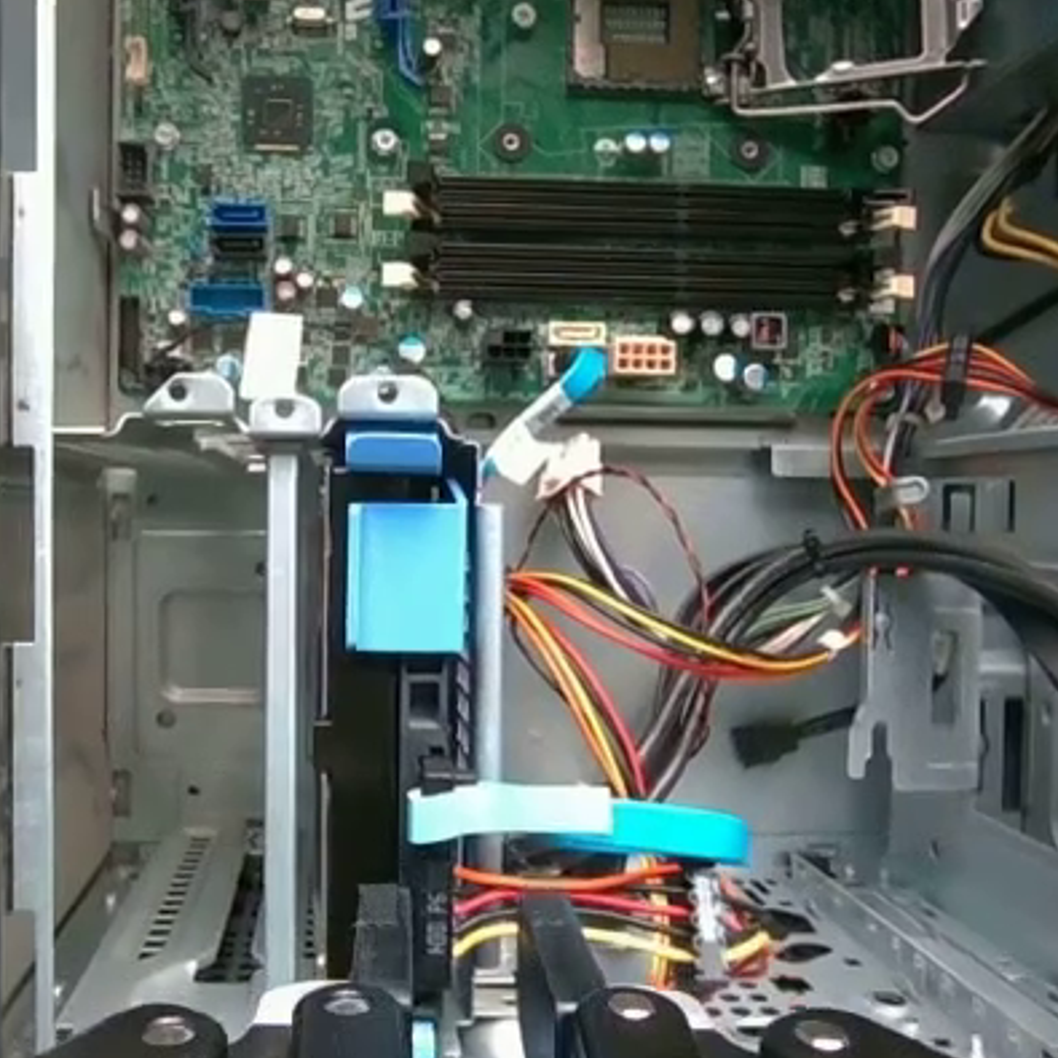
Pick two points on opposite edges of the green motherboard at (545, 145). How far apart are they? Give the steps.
True span ≈ 24.6 cm
Endpoints: (119, 145), (901, 145)
Span in the image = 901 − 119 = 782 px
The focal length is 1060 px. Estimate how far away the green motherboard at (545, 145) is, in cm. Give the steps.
Distance from the camera = focal length × true span / span in the image = 1060 × 24.6 / 782 = 33.3 cm
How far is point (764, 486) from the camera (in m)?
0.349
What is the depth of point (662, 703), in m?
0.294
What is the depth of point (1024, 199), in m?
0.347
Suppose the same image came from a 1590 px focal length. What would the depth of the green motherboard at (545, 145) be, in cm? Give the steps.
Distance from the camera = focal length × true span / span in the image = 1590 × 24.6 / 782 = 50.0 cm
